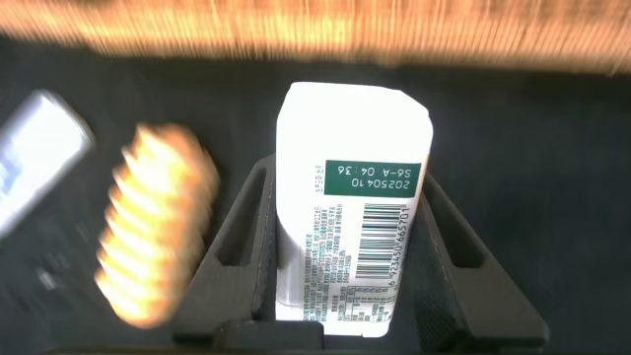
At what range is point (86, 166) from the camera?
0.779ft

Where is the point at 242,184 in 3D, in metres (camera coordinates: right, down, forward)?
(-0.052, 0.003, 0.235)

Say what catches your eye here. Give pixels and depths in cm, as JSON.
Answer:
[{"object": "white carton", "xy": [351, 213], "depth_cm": 8.5}]

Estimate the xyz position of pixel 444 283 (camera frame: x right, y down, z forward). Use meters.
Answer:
(0.029, 0.023, 0.071)

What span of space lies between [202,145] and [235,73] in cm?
5.5

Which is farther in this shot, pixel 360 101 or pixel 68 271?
pixel 68 271

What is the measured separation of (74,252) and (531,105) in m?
0.358

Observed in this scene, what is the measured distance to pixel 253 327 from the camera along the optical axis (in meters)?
0.057

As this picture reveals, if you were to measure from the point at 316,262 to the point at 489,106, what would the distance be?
0.176 metres

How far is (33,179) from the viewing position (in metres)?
0.237

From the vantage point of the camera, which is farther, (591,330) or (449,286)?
(591,330)

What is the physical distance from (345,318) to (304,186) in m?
0.051

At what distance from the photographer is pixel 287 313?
0.104 meters

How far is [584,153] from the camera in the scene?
21.0 centimetres

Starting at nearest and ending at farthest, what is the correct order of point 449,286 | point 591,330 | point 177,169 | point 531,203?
point 449,286 < point 177,169 < point 531,203 < point 591,330

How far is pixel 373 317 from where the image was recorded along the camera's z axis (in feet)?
0.349

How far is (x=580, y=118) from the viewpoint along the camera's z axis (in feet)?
0.672

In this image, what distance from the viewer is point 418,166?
79 millimetres
